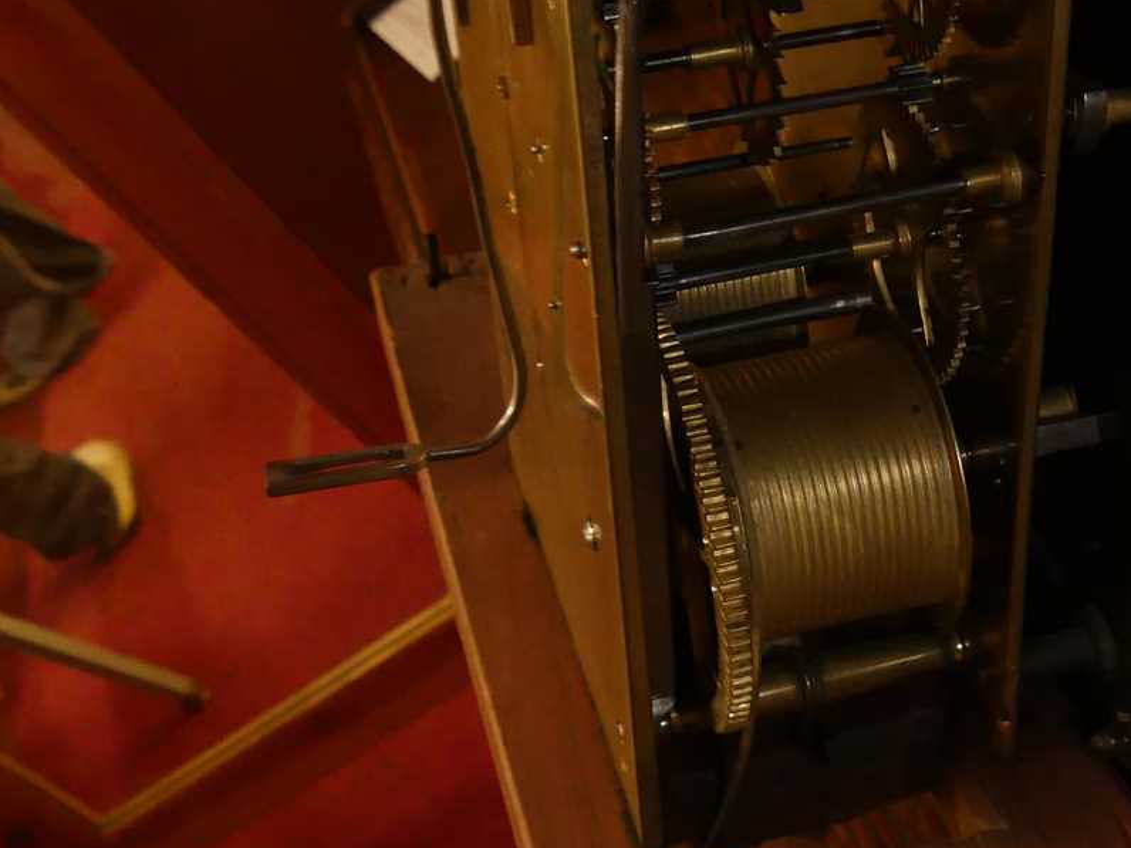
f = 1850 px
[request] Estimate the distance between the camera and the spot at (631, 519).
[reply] 34.5 cm
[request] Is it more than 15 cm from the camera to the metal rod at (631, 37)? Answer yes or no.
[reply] yes
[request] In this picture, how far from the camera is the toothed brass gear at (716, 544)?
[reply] 34.8 cm
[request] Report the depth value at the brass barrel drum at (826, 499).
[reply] 35.5 cm
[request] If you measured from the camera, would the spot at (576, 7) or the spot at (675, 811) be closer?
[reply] the spot at (576, 7)
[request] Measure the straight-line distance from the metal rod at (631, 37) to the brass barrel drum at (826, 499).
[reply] 10.5 cm
